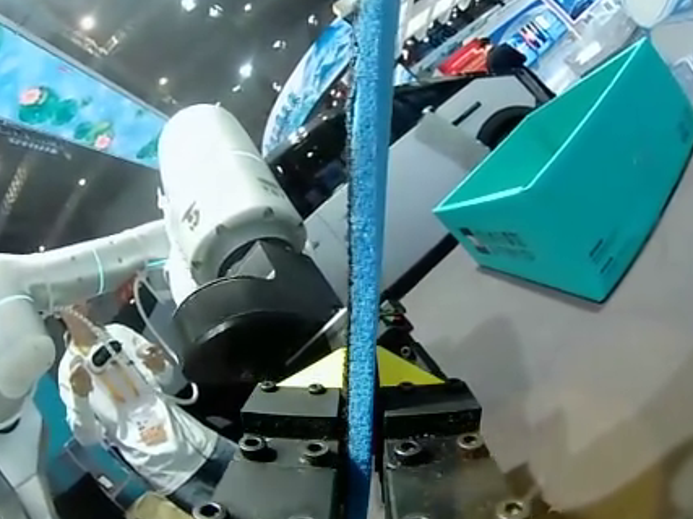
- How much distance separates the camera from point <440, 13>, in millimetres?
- 6244 millimetres
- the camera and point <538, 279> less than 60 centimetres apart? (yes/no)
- Yes
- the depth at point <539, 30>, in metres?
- 5.283 metres
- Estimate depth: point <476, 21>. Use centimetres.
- 596.1 centimetres
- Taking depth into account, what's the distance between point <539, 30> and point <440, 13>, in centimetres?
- 234.6 centimetres
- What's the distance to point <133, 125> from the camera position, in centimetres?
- 517.3 centimetres
